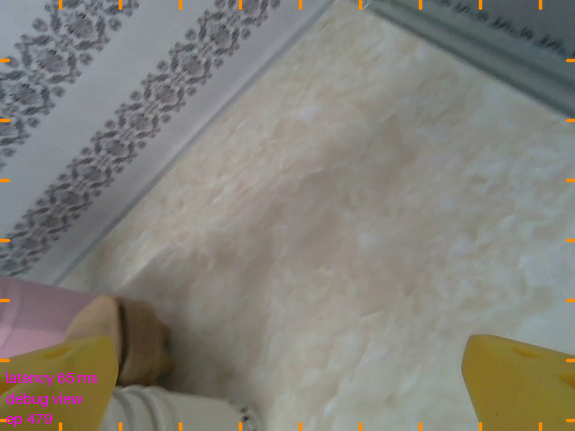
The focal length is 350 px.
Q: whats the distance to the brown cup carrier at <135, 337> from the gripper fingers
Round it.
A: 32 cm
